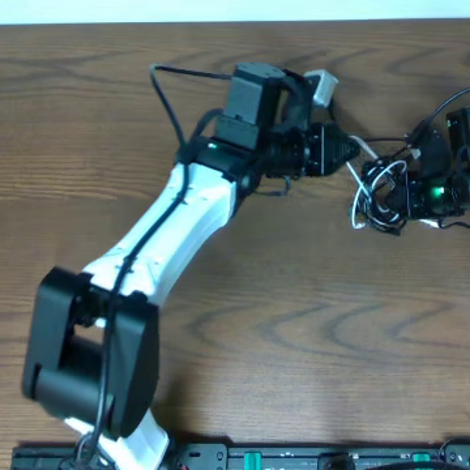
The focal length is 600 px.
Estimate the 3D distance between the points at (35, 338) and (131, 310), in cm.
8.4
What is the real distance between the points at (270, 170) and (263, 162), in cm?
6.4
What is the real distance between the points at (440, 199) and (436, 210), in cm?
2.8
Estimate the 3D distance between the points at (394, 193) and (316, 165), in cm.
21.0
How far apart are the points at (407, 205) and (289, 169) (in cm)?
18.7
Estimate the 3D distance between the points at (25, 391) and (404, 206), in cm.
52.2
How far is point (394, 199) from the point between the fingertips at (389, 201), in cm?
1.0
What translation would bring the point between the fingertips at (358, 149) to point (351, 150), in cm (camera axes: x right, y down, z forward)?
-1.0, 0.3, -1.0
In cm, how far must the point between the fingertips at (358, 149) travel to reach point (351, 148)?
1.4
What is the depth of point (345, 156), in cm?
77.8
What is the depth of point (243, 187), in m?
0.61
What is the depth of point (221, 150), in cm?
61.3
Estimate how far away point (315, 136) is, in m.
0.71
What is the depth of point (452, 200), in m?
0.77
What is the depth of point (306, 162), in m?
0.72
